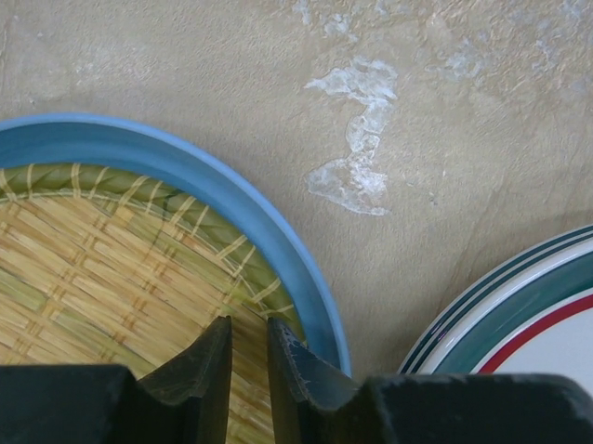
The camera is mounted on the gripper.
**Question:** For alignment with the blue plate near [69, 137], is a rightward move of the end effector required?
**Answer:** no

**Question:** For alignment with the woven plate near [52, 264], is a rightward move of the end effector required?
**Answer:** no

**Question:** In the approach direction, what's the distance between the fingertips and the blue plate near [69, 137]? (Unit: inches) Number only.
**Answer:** 1.7

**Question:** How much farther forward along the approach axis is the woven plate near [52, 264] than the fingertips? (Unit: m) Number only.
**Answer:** 0.019

